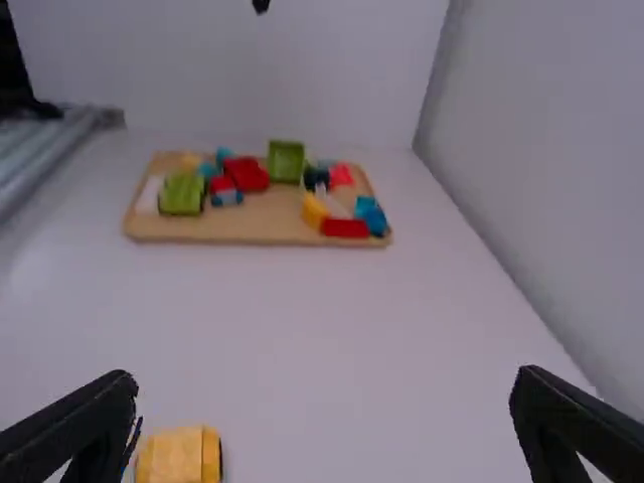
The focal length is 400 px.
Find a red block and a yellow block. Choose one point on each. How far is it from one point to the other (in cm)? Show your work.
Red block: at (334, 226), depth ≈ 56.4 cm
Yellow block: at (314, 210), depth ≈ 57.5 cm
Gap in the image plane ≈ 3.7 cm
Depth gap = 57.5 - 56.4 = 1.1 cm
Straight-line distance = √(gap in the image plane² + depth gap²) = √(3.7² + 1.1²) = 3.9 cm
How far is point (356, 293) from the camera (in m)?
0.485
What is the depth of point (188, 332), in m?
0.403
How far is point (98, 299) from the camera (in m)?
0.423
